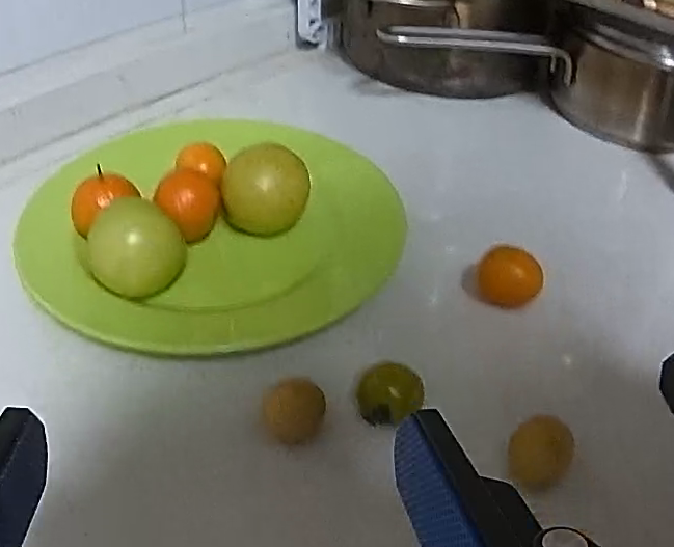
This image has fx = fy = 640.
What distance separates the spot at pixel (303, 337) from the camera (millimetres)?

roughly 306 mm

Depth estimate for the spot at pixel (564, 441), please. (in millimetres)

roughly 239 mm

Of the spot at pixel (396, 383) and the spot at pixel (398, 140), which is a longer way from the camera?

the spot at pixel (398, 140)

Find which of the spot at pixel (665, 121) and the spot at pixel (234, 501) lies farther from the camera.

the spot at pixel (665, 121)

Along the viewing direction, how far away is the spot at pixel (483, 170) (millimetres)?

roughly 440 mm

